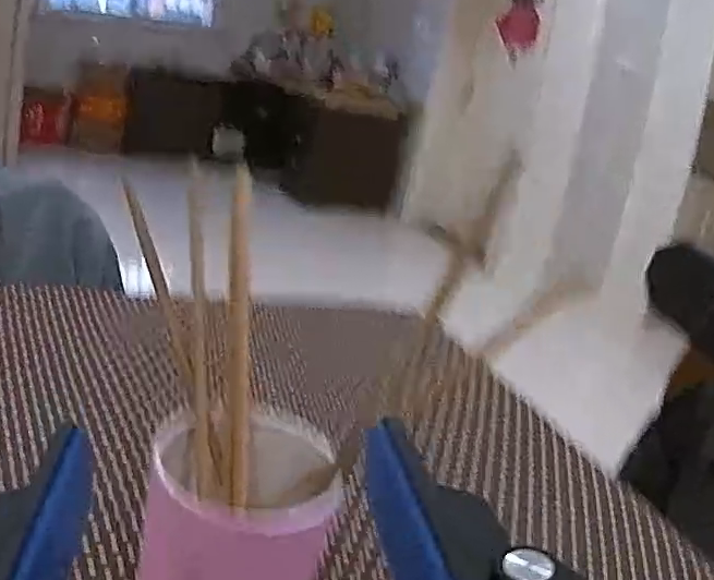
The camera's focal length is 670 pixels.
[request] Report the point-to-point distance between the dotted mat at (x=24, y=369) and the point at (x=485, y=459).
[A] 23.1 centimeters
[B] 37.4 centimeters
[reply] B
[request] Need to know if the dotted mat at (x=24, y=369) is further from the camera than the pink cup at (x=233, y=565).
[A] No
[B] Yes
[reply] B
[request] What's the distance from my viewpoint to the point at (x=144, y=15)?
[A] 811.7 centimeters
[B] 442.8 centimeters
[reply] B
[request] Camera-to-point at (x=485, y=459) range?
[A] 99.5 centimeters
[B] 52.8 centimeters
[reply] B
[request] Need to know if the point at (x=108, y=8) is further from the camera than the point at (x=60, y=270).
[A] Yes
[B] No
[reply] A
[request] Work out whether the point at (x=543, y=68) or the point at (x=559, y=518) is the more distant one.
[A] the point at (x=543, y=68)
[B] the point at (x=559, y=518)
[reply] A
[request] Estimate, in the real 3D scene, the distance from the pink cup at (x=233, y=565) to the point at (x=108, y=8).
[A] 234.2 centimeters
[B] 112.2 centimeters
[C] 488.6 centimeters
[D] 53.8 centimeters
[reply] C
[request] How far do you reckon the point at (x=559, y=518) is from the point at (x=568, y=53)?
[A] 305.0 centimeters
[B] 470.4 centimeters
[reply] A
